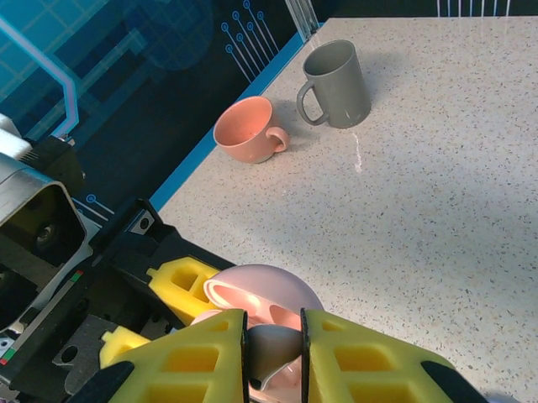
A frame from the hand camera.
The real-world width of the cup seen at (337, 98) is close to 103mm.
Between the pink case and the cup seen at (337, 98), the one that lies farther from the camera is the cup.
